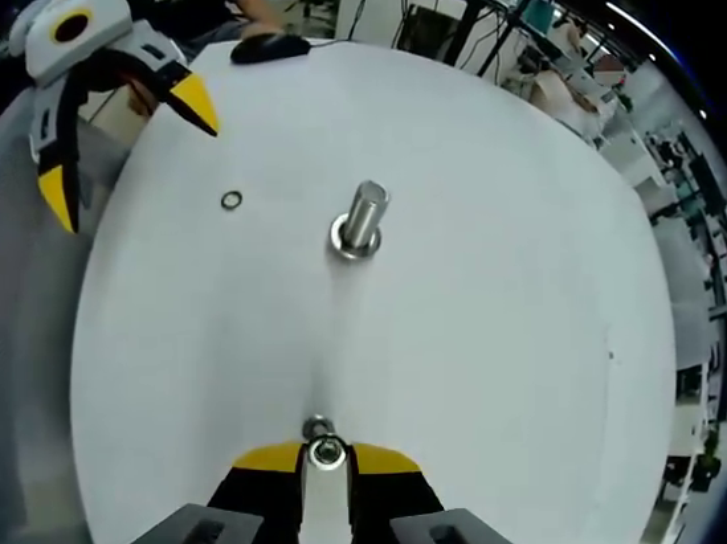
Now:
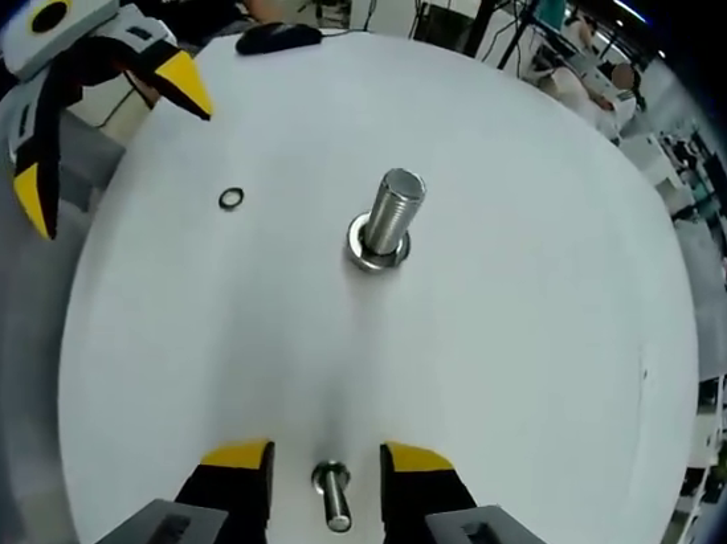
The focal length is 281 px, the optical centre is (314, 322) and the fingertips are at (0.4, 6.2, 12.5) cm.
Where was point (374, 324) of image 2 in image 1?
[350, 304]
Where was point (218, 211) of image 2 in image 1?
[219, 211]
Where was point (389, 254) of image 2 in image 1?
[364, 247]
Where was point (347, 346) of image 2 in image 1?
[326, 323]
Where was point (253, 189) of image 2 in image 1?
[249, 192]
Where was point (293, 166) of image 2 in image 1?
[283, 171]
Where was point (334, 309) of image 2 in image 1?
[318, 291]
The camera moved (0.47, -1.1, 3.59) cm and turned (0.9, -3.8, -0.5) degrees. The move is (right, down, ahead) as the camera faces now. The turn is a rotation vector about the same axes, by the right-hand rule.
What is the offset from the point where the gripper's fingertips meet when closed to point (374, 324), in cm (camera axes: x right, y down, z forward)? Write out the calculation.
In image 1: (350, 304)
Lens distortion: too large to triangulate
Estimated depth: about 15.8 cm
Right of the camera = (x - centre x) * depth / focal length = (374 - 314) * 15.8 / 281 = 3.4 cm
Down from the camera = (y - centre y) * depth / focal length = (324 - 322) * 15.8 / 281 = 0.1 cm
Offset = (right, down, depth) - fingertips = (3.4, 0.1, 15.8) - (0.4, 6.2, 12.5) = (3.0, -6.1, 3.3) cm
Between the fingers? no
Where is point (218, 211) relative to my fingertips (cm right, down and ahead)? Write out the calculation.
In image 1: (219, 211)
Lens distortion: large, but it has little effect on this depth
Corrected for the turn = (219, 211) rotated by (-0.9, 3.8, 0.5) degrees = (241, 217)
Disparity in x = 241 - 218 = 23 px
Pixels from centre = 241 - 314 = -73 px
Depth = (focal length * move right - pixels from centre * move ahead) / disparity = (281 * 0.47 - (-73) * 3.59) / 23 = (132.07 - (-262.07)) / 23 = 394.14 / 23 = 17.1 cm
Right of the camera: about -6.5 cm
Down from the camera: about -7.5 cm
Offset = (right, down, depth) - fingertips = (-6.5, -7.5, 17.1) - (0.4, 6.2, 12.5) = (-6.9, -13.7, 4.6) cm
Between the fingers? no
